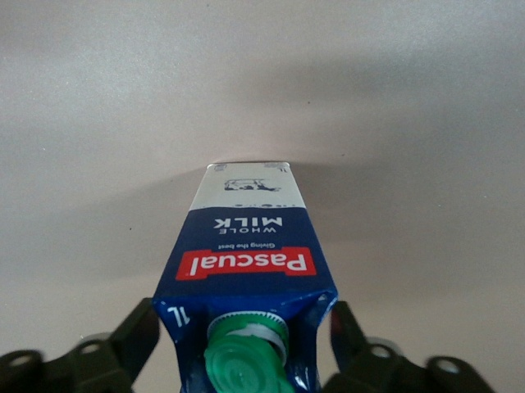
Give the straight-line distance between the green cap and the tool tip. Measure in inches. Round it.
Close to 2 inches.
